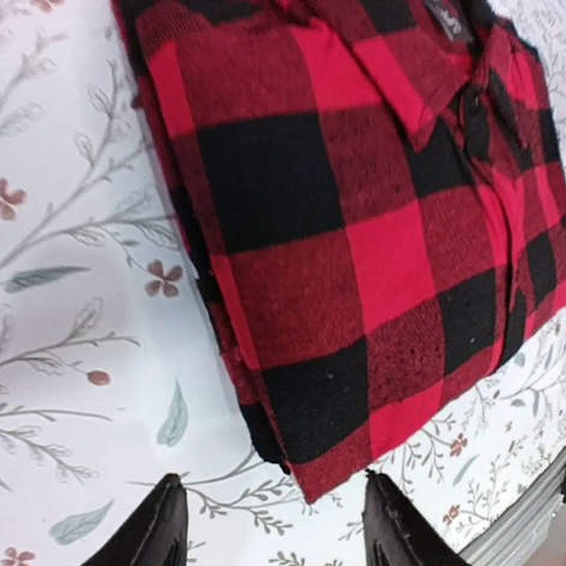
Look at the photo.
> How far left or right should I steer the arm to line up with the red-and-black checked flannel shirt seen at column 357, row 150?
I'd say 26 millimetres to the right.
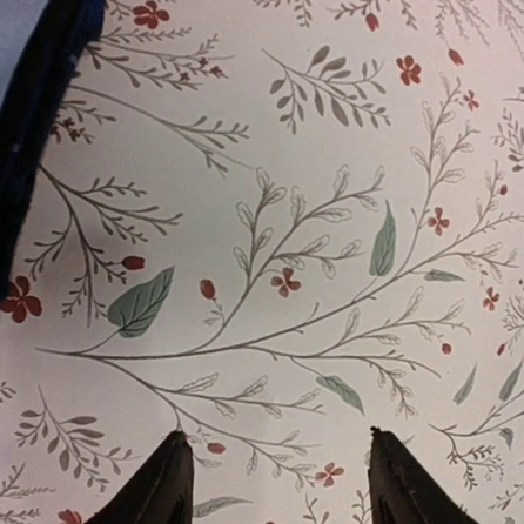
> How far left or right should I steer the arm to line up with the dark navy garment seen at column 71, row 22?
I'd say 78 millimetres to the left.
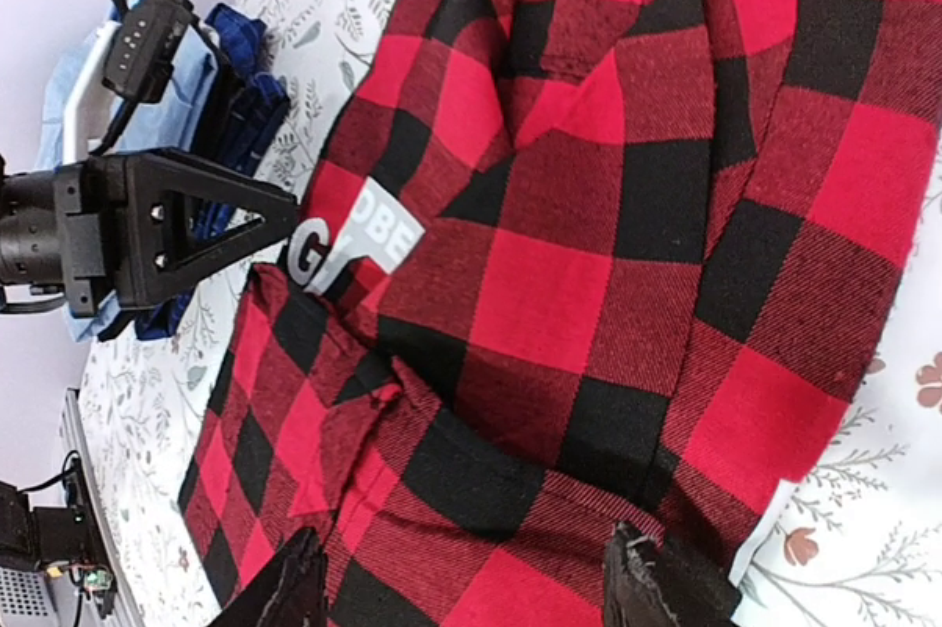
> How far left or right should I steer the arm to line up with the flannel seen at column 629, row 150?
I'd say 56 millimetres to the right.
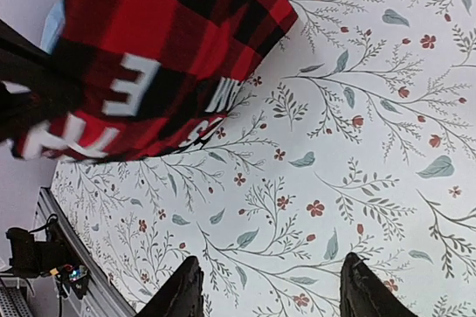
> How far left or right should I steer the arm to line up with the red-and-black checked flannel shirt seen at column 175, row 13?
I'd say 53 millimetres to the left.
